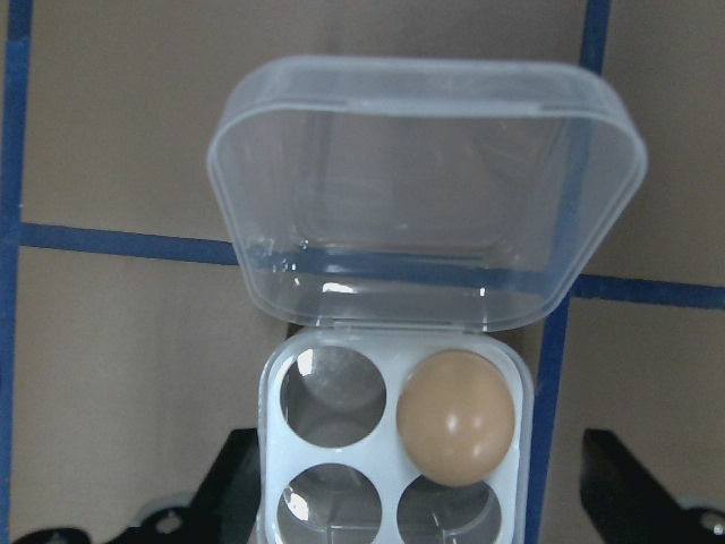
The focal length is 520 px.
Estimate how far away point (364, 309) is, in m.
0.202
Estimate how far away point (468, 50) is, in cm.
21.5
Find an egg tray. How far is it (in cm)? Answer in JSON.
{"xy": [338, 492], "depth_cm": 21.5}
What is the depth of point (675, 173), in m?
0.220
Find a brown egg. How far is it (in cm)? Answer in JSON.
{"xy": [457, 416], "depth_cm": 17.0}
